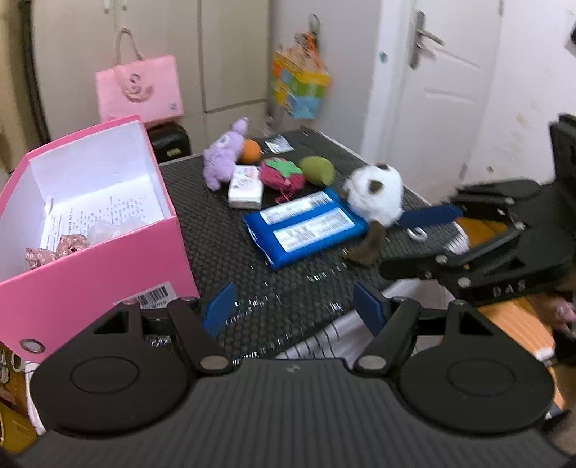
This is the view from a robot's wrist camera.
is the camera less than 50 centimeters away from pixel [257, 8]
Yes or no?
No
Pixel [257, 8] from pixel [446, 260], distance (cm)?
130.7
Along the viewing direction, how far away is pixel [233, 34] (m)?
0.965
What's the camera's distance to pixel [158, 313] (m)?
0.091
